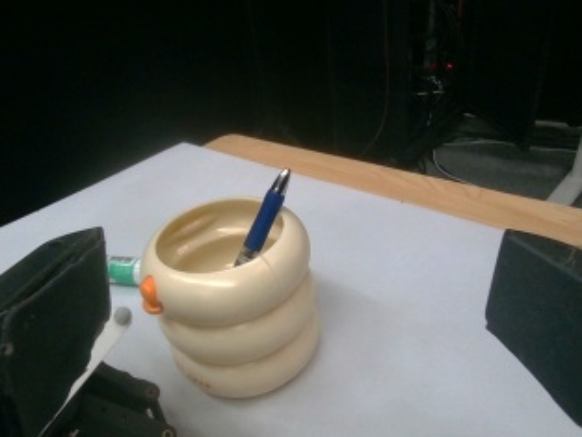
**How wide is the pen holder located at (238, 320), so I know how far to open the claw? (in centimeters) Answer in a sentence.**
I'd say 9.6 cm.

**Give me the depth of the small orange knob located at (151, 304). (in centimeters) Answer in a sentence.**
The depth is 22.1 cm.

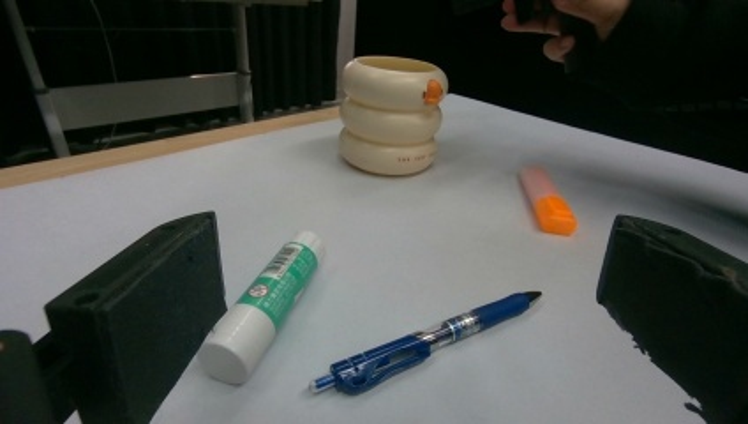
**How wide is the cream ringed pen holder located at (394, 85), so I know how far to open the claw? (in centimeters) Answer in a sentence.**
I'd say 9.7 cm.

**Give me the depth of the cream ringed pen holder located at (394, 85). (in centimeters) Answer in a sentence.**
The depth is 33.1 cm.

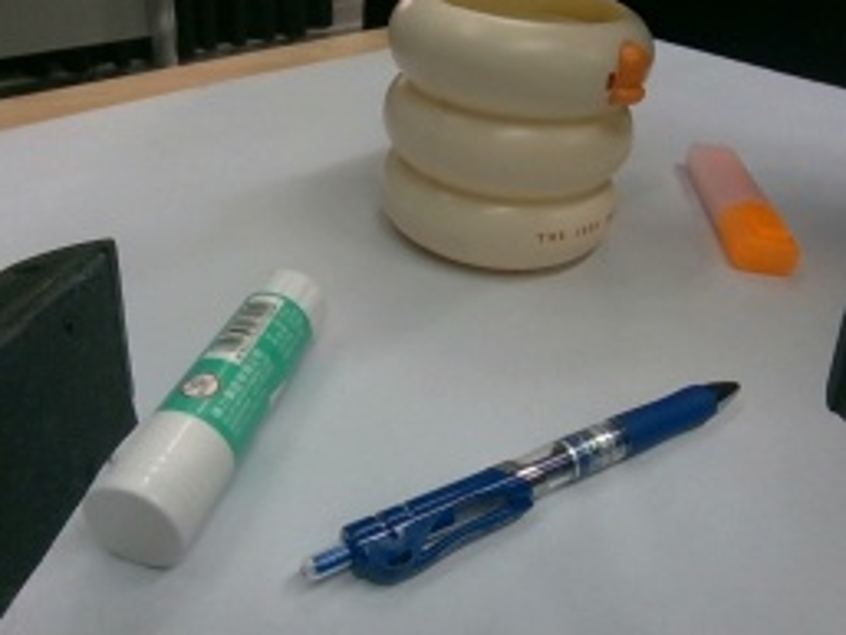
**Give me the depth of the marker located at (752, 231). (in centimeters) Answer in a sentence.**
The depth is 30.9 cm.

